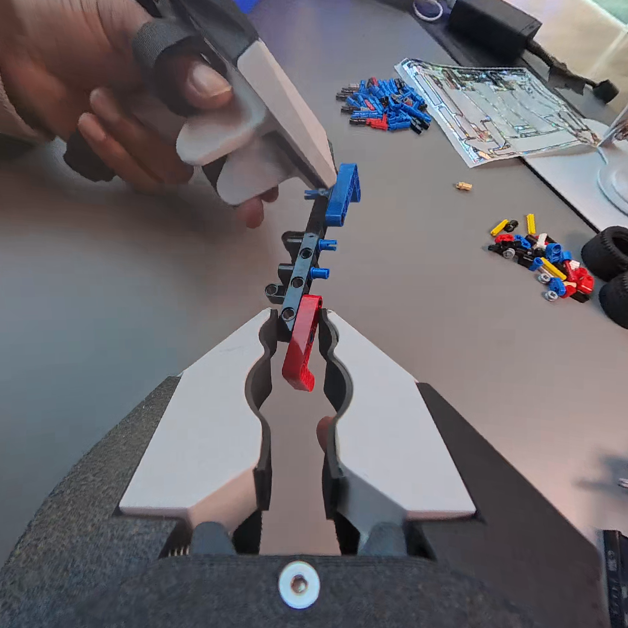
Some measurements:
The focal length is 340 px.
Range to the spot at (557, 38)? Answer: 104.2 in from the camera.
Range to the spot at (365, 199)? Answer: 11.2 in from the camera.
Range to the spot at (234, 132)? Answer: 6.5 in from the camera.
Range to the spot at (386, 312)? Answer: 9.1 in from the camera.
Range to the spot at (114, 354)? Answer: 7.0 in from the camera.
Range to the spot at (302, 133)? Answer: 6.2 in from the camera.
